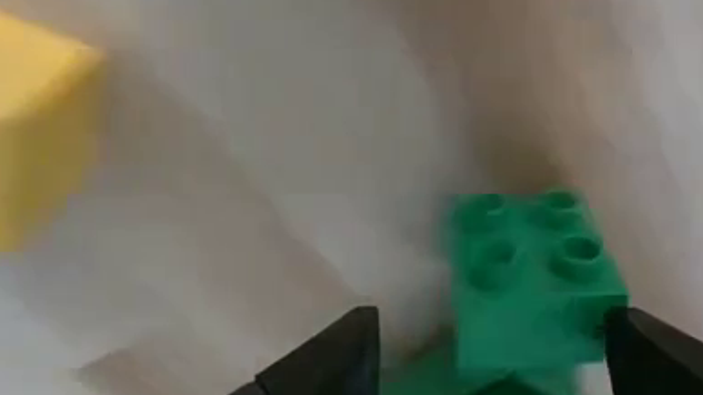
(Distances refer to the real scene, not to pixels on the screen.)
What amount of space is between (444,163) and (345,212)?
0.026 meters

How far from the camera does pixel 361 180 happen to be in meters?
0.131

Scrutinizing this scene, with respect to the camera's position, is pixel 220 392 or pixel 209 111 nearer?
pixel 209 111

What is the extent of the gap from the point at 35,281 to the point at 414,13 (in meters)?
0.118

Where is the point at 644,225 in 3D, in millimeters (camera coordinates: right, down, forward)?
(69, 6, 130)

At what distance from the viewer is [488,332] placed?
0.351ft

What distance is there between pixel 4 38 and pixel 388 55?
6.7 centimetres

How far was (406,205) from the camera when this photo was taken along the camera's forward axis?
0.440 ft

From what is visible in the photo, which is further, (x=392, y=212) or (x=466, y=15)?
(x=392, y=212)

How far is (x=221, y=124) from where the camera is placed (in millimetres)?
127

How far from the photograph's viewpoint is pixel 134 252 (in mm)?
150

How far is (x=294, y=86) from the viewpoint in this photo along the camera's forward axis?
12.0 cm

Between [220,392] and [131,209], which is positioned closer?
[131,209]

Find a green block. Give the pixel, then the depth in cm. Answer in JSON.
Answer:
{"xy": [539, 279], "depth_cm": 10.8}

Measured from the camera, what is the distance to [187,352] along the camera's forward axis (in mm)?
171

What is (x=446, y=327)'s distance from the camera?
0.512 ft

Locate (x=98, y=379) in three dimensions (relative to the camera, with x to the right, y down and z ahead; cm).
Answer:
(-7.4, 5.4, 18.2)

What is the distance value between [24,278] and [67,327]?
0.061 ft
